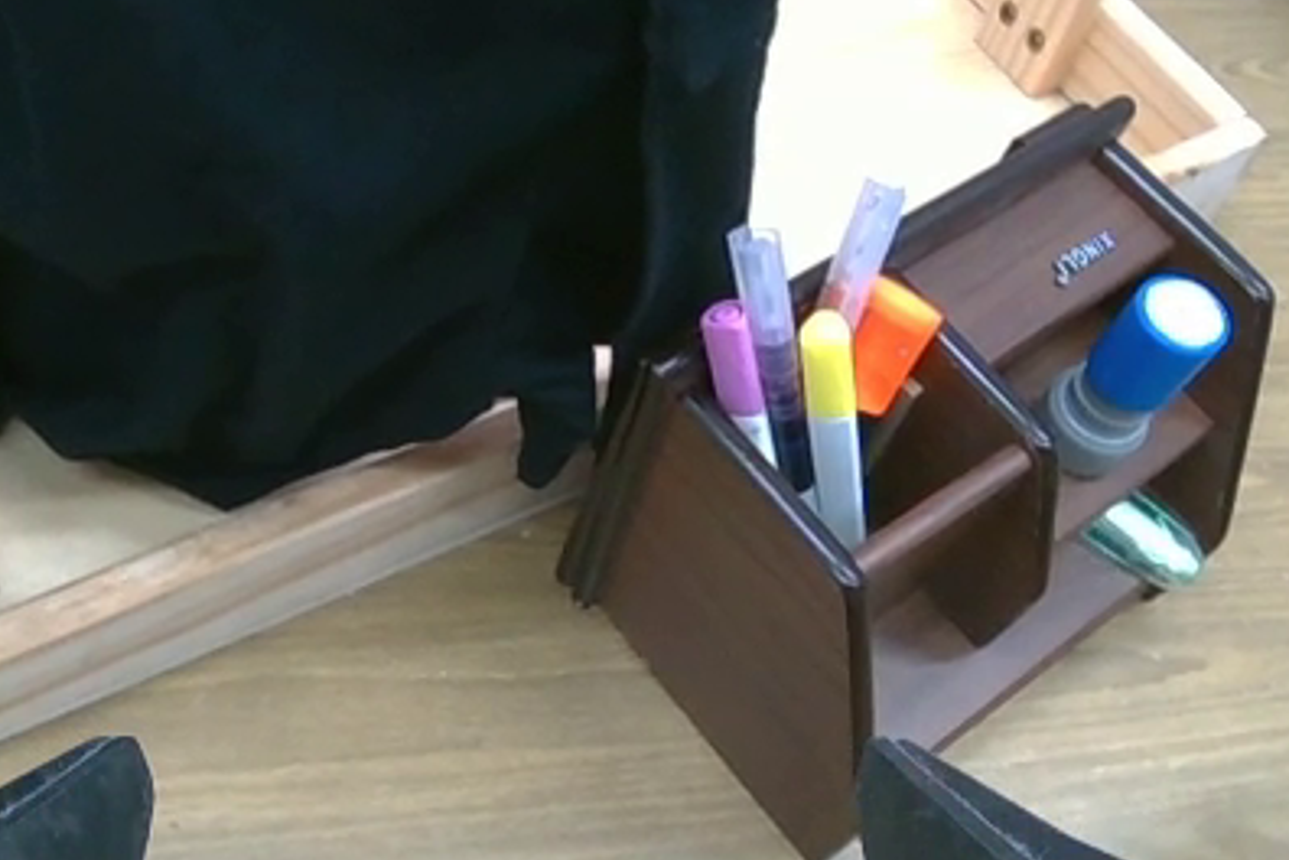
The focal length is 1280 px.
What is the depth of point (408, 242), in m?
0.294
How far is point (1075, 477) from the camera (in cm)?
40.4
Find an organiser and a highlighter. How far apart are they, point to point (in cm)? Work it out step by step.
Organiser: pixel (799, 643), depth: about 35.9 cm
Highlighter: pixel (828, 350), depth: about 32.7 cm
Offset across the image: about 7.6 cm
Depth offset = 35.9 - 32.7 = 3.2 cm
Distance = sqrt(offset across the image^2 + depth offset^2) = sqrt(7.6^2 + 3.2^2) = 8.2 cm
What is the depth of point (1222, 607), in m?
0.491
